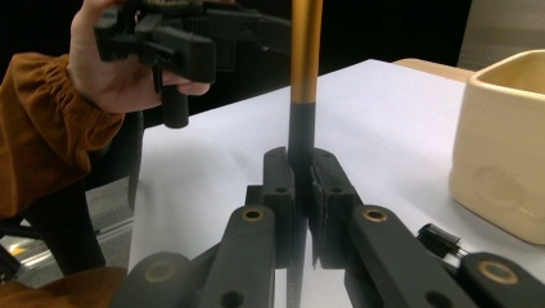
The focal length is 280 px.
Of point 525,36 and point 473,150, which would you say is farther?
point 525,36

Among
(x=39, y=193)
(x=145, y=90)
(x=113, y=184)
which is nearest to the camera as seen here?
(x=145, y=90)

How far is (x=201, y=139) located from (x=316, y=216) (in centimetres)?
38.1

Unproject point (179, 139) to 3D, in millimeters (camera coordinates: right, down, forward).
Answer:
(-151, -23, 457)

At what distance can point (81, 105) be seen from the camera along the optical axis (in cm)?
26.4

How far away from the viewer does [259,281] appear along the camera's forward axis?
4.8 cm

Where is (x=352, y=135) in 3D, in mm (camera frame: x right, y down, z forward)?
(106, -23, 365)

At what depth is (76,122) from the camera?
26.9 centimetres

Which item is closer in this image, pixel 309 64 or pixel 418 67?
pixel 309 64

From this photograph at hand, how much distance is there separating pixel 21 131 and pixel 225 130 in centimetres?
24.8

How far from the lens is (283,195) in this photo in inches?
2.94

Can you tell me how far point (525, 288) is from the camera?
4.8cm

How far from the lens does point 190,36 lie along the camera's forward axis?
0.477 ft

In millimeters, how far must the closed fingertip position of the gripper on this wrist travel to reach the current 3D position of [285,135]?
288

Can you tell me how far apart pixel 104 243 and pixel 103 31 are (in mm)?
1235

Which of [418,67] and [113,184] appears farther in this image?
[113,184]

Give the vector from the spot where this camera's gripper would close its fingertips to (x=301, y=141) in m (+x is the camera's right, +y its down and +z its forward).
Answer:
(0.001, -0.010, -0.024)

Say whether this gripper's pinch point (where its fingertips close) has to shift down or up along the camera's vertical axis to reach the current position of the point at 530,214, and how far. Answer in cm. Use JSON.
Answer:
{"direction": "down", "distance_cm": 3.4}

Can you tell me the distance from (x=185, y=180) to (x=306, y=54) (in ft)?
1.005

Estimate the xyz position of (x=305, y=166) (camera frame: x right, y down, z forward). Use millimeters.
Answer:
(11, 4, 92)

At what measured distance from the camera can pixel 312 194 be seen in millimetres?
87

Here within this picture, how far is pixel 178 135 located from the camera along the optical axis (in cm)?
47.1

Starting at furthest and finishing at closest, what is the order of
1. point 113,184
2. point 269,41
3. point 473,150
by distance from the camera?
point 113,184
point 269,41
point 473,150

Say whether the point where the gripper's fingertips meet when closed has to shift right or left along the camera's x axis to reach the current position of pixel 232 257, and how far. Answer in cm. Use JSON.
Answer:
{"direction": "left", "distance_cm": 1.7}

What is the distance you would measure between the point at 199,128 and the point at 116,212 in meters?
1.070

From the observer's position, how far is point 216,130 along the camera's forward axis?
1.495ft

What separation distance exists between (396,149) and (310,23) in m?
0.283
